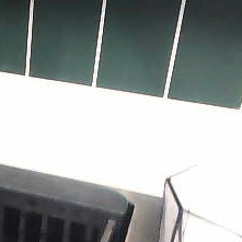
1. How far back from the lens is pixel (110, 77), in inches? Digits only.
21.4
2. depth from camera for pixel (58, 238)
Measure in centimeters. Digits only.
41.2
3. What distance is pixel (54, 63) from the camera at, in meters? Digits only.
0.549
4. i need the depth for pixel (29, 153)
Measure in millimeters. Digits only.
495
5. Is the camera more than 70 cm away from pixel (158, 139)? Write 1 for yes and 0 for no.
0
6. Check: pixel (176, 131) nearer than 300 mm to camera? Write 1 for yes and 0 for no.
0
